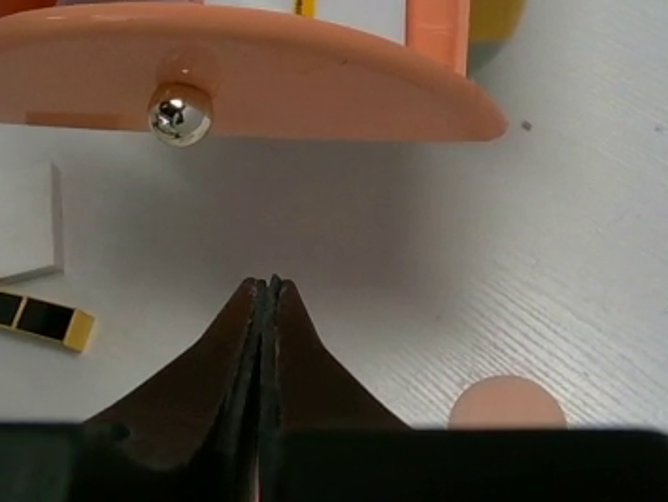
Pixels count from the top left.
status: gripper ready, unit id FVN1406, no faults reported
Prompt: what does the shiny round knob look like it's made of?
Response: polished metal

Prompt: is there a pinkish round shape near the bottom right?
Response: yes, there is

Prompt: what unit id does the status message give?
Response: the unit id is FVN1406.

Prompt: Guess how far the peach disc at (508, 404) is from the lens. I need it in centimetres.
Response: 39.1cm

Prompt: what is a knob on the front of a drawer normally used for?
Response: it's for gripping so you can pull the drawer open or push it shut.

